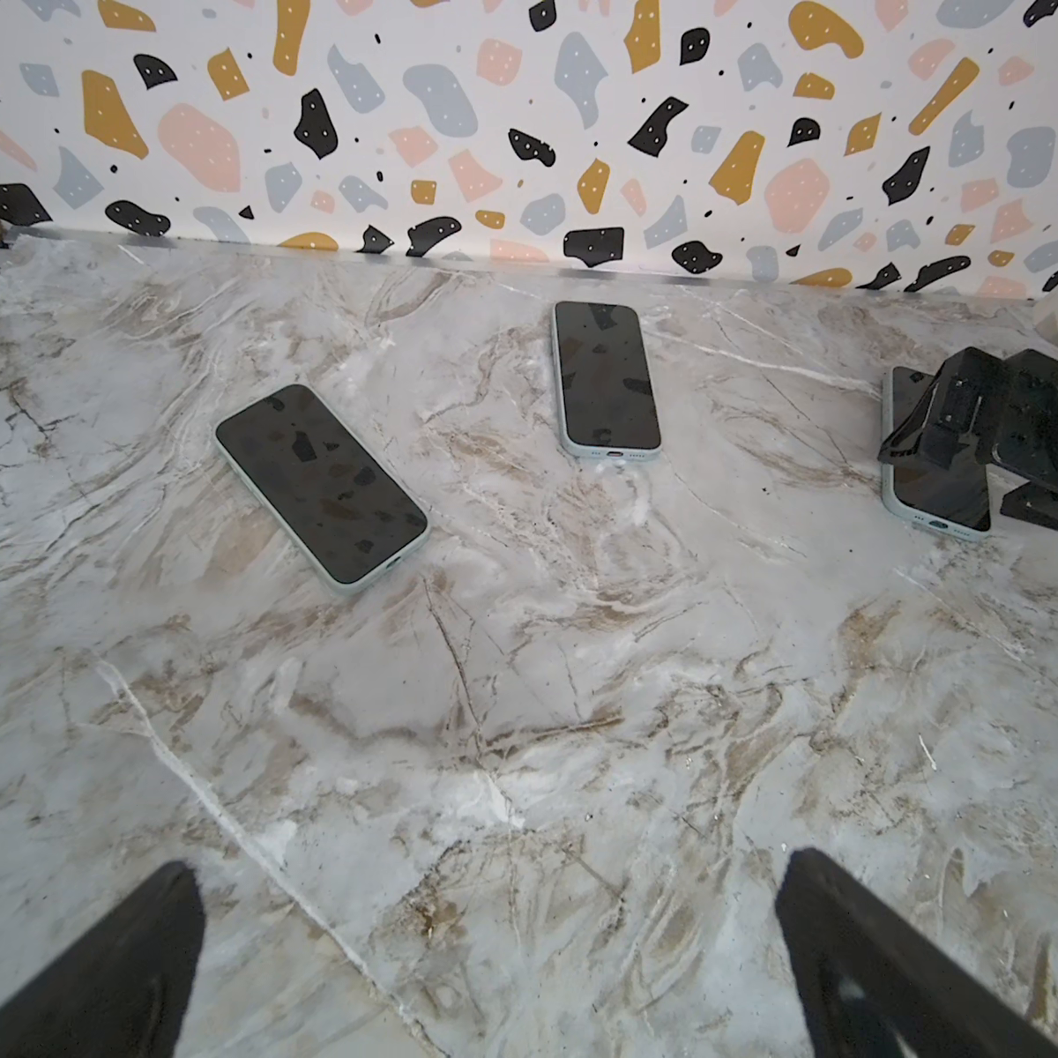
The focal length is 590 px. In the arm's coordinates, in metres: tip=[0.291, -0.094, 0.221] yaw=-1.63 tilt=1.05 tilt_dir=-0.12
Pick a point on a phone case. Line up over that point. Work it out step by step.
Phone case: at (344, 589)
Going straight down, the gripper lands at: (431, 951)
Offset right in the picture ≈ -0.059 m
Offset up in the picture ≈ 0.169 m
Picture right, in the arm's axes = (cos(yaw), sin(yaw)) = (cos(-1.63), sin(-1.63)) = (-0.059, -0.998)
Picture up, in the arm's axes = (-sin(yaw), cos(yaw)) = (0.998, -0.059)
Move = offset right × picture right + offset up × picture up = -0.059 × (-0.059, -0.998) + 0.169 × (0.998, -0.059) = (0.172, 0.049) m
Target = tip + move = (0.291, -0.094) + (0.172, 0.049) = (0.463, -0.045) m
Distance to move = √(0.172² + 0.049²) = 0.179 m
Lined up to begin with (within 0.02 m)? 0.179 ≥ 0.02, so no
